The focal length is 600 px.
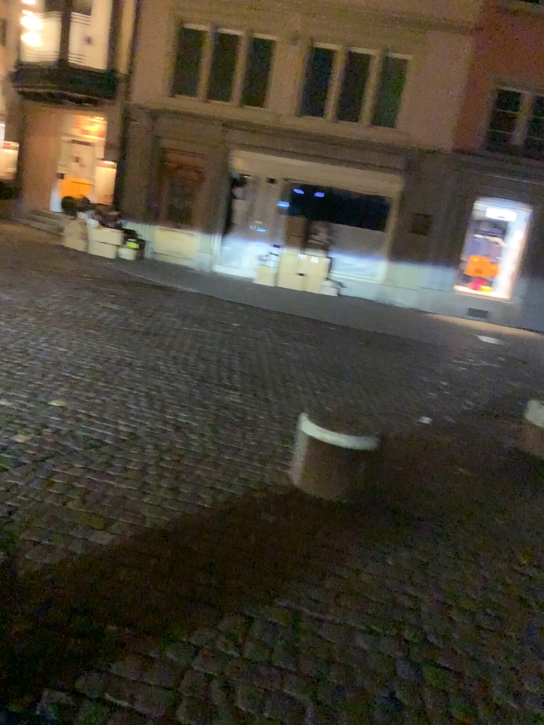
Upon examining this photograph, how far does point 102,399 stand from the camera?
4.19 m

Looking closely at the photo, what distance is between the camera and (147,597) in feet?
7.09

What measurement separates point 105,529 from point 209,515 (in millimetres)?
511

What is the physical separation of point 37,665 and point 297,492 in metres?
1.74

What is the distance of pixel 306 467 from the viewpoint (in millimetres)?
3287

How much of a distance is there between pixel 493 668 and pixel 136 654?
1.22 metres

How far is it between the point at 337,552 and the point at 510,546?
96 cm

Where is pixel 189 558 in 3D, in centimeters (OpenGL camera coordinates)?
(-33, -83, -246)

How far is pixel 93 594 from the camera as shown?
83.7 inches

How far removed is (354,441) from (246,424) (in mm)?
1231

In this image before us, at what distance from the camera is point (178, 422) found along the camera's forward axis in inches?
160

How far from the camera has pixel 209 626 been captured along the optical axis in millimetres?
2057

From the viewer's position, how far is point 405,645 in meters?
2.14

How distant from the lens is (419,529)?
120 inches

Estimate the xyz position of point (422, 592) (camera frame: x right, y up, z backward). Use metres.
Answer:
(0.63, -0.98, -2.49)

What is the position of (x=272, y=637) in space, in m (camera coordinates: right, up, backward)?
(0.00, -0.97, -2.06)

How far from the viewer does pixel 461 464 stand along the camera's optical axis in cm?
419

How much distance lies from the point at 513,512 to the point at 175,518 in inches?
77.0
